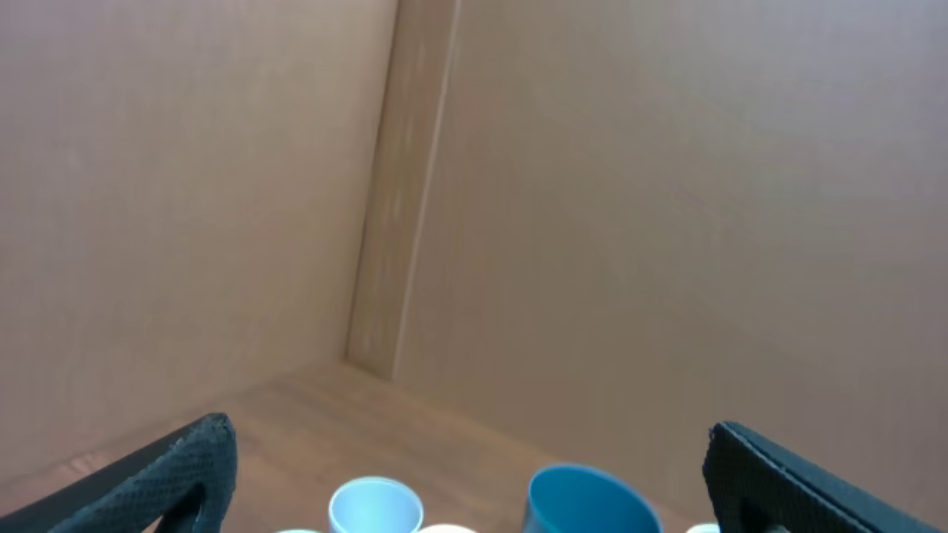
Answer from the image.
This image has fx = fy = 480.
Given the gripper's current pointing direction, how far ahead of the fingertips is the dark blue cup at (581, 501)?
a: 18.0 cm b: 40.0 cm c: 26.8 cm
a
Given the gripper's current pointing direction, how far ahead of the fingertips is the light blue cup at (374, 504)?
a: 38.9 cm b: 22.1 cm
b
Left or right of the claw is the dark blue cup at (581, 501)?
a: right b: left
a
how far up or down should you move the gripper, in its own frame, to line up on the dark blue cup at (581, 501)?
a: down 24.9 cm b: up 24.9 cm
a
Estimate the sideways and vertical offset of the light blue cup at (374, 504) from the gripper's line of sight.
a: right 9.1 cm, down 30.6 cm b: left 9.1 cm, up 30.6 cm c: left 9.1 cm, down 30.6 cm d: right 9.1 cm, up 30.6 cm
c
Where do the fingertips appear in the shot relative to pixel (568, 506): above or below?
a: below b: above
b
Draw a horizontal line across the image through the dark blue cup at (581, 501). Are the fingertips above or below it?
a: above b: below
a
